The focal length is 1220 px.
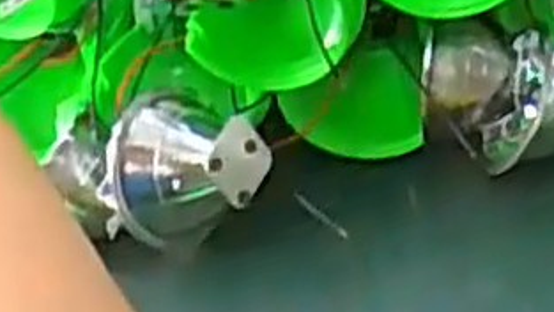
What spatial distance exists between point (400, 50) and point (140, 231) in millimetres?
105

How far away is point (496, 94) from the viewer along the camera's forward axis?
0.338 meters

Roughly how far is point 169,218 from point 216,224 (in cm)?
1.3

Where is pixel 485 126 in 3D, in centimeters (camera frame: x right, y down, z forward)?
(5.9, -0.8, 34.0)

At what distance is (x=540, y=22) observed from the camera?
34.6 cm

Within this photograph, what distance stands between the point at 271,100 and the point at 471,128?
0.057m

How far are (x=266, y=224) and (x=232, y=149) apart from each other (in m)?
0.026

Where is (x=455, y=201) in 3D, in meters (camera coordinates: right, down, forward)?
(0.049, 0.012, 0.334)

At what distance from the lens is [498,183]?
1.090ft

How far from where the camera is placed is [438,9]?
1.037 feet

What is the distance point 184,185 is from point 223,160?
0.043ft

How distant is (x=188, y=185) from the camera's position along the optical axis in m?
0.321

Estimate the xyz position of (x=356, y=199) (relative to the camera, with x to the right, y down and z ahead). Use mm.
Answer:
(22, 12, 340)

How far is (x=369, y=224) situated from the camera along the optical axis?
333mm

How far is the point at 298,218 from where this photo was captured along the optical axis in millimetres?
332

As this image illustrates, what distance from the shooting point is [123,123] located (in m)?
0.332

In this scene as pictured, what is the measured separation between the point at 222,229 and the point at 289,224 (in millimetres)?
18

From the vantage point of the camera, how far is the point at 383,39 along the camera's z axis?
1.253ft
